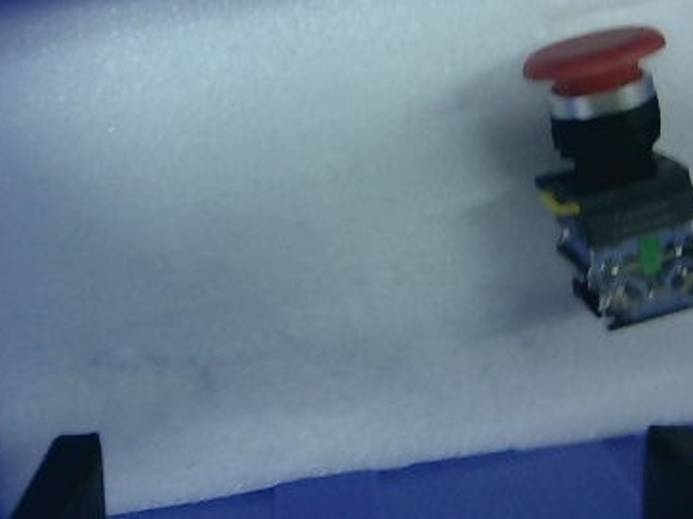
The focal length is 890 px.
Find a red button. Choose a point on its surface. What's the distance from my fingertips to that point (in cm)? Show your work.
Where the fingertips would meet: pixel (365, 450), depth ≈ 16.0 cm
Red button: pixel (587, 63), depth ≈ 23.6 cm
Ahead = object depth - fingertip depth = 23.6 - 16.0 = 7.6 cm
Right of the fingertips ≈ 6.5 cm
Down from the fingertips ≈ -7.6 cm
Distance = sqrt(ahead^2 + right^2 + down^2) = sqrt(7.6^2 + 6.5^2 + (-7.6)^2) = 12.6 cm
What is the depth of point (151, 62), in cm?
27.0
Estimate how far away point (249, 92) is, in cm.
27.0
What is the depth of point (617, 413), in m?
0.285
